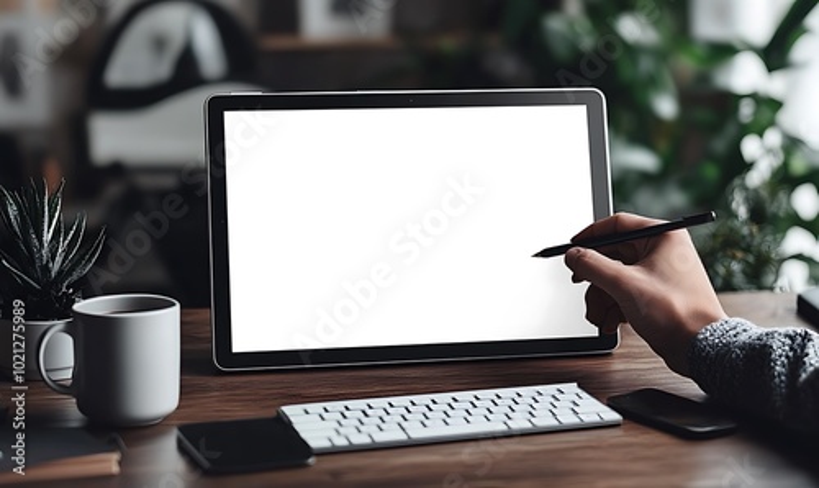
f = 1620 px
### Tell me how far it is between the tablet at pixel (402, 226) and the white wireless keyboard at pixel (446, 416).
About 0.24 m

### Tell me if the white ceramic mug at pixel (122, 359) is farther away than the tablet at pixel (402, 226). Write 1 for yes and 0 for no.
0

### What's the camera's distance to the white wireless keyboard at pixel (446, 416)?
About 1.28 m

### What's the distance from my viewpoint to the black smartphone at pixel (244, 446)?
About 1.22 m

